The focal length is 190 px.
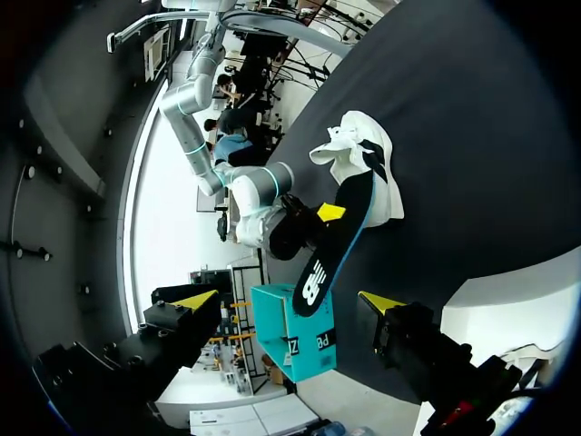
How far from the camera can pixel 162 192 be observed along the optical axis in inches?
114.68

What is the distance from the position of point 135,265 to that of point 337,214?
11.604ft

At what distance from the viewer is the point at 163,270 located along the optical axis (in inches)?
105.08

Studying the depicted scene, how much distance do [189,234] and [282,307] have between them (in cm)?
271.0

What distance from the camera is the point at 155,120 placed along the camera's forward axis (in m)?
3.014

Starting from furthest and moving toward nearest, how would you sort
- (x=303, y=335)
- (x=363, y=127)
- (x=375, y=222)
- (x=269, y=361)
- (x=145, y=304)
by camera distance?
1. (x=269, y=361)
2. (x=145, y=304)
3. (x=303, y=335)
4. (x=363, y=127)
5. (x=375, y=222)

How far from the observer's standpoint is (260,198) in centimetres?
52.6

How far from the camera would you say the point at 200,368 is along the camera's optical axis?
8.102 ft

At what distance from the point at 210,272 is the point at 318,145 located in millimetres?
2561

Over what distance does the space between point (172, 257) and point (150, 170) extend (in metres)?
1.722

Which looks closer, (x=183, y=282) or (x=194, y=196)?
(x=183, y=282)

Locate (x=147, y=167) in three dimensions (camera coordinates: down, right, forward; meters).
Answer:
(-1.054, -2.702, 2.832)

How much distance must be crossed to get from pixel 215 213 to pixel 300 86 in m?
2.519

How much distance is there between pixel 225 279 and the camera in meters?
2.664

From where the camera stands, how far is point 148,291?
246.1 centimetres

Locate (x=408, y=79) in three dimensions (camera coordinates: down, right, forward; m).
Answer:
(-0.312, 0.260, 0.267)

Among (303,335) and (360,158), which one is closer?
(360,158)

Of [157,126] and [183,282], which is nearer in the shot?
[183,282]

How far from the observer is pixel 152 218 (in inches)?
108.56

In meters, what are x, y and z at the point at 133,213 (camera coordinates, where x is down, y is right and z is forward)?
(-0.156, -2.759, 2.599)

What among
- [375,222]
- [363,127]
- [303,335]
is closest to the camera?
[375,222]

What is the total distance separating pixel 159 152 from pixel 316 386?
4807 millimetres

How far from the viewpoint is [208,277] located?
8.397 feet
